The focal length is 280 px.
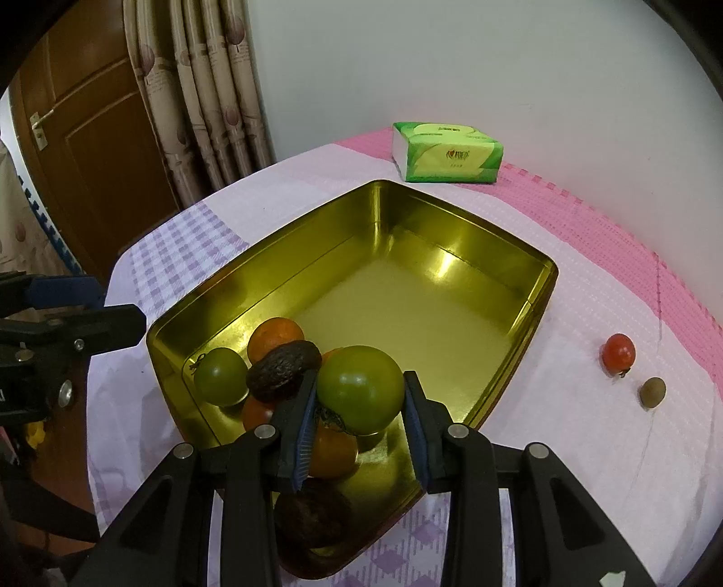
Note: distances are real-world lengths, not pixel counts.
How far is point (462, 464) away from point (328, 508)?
3.03 inches

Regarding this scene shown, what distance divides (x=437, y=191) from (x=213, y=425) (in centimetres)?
32.8

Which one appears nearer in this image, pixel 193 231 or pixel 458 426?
pixel 458 426

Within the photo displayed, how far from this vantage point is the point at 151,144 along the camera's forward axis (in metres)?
0.663

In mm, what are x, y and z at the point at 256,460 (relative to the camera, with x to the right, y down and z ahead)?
(-28, 42, 64)

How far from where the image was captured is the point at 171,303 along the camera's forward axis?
0.722 ft

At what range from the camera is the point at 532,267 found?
0.571 feet

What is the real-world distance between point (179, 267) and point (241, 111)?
91.6 cm

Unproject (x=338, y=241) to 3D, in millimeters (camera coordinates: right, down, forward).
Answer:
(-19, -57, 243)

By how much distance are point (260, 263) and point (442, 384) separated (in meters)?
0.151

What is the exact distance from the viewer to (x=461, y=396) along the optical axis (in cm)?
15.6

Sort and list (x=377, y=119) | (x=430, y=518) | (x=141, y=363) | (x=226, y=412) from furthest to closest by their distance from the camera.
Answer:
(x=377, y=119), (x=141, y=363), (x=226, y=412), (x=430, y=518)

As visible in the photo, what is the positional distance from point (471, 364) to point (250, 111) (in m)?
1.110

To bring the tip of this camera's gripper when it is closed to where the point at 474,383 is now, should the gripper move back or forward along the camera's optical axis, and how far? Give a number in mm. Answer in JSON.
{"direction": "forward", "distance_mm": 31}

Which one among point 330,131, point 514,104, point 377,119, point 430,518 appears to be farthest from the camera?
point 330,131

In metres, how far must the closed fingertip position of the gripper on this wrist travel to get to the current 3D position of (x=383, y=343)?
0.058

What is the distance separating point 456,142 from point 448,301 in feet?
0.716

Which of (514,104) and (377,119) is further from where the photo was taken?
(377,119)

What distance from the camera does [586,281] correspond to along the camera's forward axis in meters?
0.207

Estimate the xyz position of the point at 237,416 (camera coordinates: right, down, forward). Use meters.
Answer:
(-0.076, 0.069, 0.155)

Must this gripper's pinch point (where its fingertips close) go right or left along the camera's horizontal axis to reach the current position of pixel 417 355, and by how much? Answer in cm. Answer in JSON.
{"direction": "right", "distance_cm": 3.7}

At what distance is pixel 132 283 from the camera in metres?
0.250

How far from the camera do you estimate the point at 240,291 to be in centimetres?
19.3

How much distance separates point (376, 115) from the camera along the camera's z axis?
52.0cm

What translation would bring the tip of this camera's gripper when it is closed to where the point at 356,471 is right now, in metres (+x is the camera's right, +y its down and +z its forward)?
(-0.003, 0.053, 0.004)

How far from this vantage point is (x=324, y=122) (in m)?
0.658
